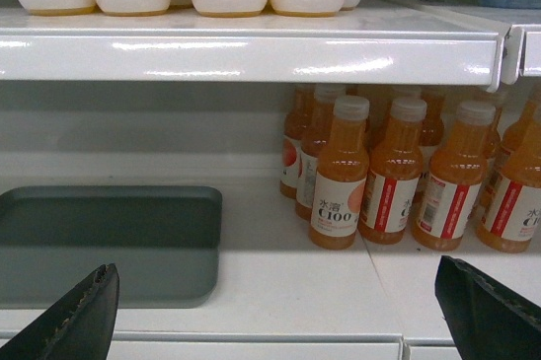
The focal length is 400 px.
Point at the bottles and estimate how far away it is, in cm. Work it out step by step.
Position in the image: (391, 180)
Edge pixels: (381, 244), (408, 94)
Size in pixels = √((408 - 381)² + (244 - 94)²) = 152 px
Real size ≈ 19.6 cm
Distance from the camera = focal length · real size / size in pixels = 400 · 19.6 / 152 = 51.6 cm
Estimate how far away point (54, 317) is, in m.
0.077
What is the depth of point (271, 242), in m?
0.534
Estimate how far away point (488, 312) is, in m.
0.082
